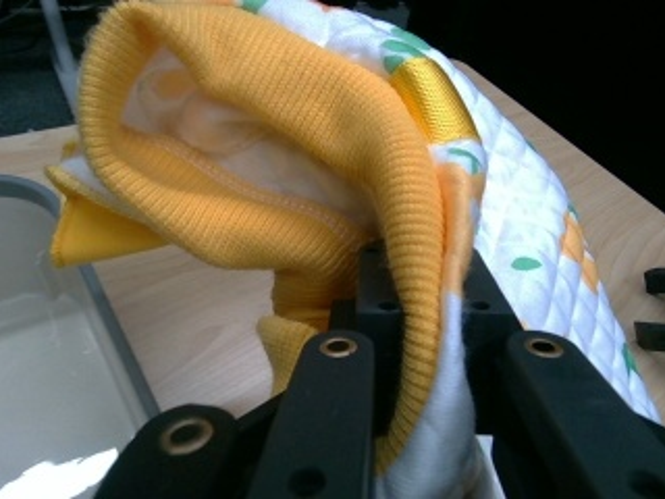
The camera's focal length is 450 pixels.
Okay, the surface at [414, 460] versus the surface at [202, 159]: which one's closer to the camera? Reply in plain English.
For the surface at [414, 460] versus the surface at [202, 159], closer to the camera is the surface at [414, 460].
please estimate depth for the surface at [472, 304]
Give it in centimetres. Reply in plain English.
In this image, the depth of the surface at [472, 304] is roughly 7.9 cm.
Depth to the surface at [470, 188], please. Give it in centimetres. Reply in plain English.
In camera coordinates, the surface at [470, 188] has a depth of 9.1 cm.
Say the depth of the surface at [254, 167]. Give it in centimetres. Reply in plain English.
Looking through the camera, the surface at [254, 167] is about 10.7 cm away.
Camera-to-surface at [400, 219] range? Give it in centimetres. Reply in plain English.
The surface at [400, 219] is at a depth of 8.4 cm.
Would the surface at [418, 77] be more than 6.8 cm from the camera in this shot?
yes
